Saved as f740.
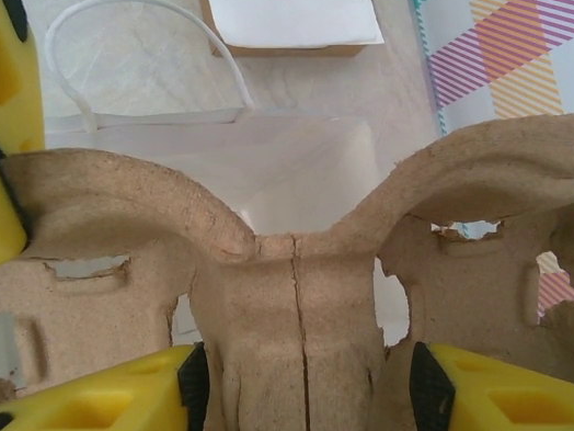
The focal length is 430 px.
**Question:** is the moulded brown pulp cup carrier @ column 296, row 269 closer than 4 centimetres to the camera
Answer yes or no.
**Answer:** no

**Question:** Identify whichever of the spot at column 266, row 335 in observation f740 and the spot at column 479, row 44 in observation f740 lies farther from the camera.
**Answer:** spot at column 479, row 44 in observation f740

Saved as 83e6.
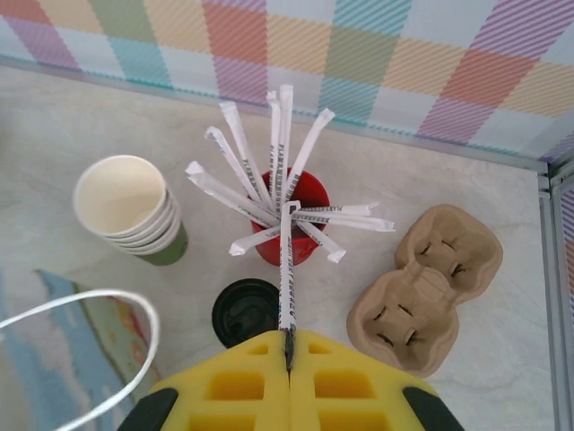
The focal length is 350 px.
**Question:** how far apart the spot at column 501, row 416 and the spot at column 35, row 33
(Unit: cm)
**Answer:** 89.0

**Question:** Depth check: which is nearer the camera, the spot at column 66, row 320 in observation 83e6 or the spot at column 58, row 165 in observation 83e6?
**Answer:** spot at column 66, row 320 in observation 83e6

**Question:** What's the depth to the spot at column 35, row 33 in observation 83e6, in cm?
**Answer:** 58.0

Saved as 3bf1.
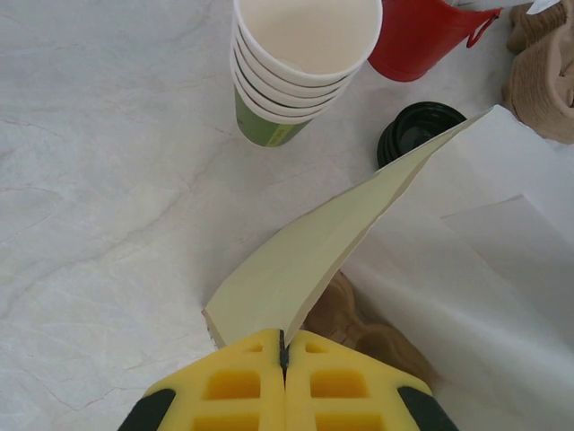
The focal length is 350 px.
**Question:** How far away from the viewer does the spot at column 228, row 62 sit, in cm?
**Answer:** 36.8

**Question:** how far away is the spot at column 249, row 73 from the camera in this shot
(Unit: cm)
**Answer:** 22.6

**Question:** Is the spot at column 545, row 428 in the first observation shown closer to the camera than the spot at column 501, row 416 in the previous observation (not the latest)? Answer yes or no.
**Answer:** yes

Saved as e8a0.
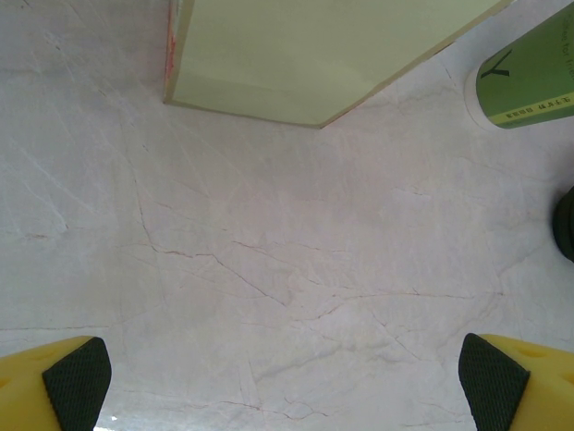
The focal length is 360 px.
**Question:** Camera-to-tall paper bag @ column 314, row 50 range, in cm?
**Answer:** 15.8

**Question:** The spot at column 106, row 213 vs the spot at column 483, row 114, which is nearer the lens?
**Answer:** spot at column 106, row 213

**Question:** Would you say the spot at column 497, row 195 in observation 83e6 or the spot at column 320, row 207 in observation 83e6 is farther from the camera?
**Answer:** spot at column 497, row 195 in observation 83e6

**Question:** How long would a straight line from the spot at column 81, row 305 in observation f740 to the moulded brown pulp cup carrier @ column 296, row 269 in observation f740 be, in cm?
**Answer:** 6.6

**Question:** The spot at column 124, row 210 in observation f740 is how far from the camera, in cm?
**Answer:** 7.6

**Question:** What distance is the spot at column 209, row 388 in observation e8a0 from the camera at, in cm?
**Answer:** 21.9

